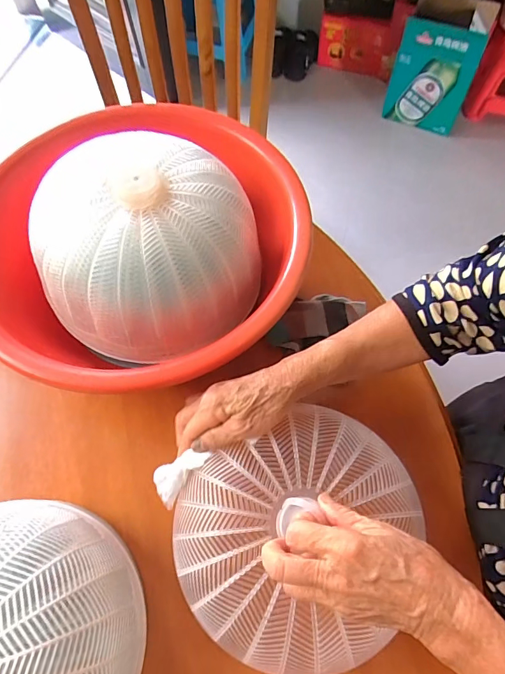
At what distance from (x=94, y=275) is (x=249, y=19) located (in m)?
1.44

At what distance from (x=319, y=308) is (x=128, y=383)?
238mm

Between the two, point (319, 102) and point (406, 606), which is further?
point (319, 102)

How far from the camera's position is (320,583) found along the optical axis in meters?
0.27

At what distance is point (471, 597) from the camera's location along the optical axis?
246 mm

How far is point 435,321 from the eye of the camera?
1.147ft

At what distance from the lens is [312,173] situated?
5.145ft

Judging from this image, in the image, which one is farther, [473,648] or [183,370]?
[183,370]

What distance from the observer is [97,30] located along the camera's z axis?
3.000ft

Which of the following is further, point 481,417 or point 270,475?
point 481,417

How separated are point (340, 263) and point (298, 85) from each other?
4.740 feet

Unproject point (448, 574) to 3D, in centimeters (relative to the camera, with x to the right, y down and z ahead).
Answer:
(12.8, 15.5, 25.5)

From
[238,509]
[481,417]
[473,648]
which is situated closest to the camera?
[473,648]

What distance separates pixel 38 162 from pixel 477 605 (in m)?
0.59

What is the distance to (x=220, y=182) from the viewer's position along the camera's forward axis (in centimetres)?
42.8

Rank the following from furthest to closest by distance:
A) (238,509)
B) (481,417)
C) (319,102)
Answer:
1. (319,102)
2. (481,417)
3. (238,509)

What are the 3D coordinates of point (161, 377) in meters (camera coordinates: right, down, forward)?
(-0.082, 0.038, 0.378)

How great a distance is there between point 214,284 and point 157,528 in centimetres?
26.3

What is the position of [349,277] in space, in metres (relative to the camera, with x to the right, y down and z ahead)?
(0.132, -0.079, 0.563)

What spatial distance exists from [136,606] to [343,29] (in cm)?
202.5

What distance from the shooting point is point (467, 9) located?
1.51 m

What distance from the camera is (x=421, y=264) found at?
1502mm

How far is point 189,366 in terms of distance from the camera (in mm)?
382
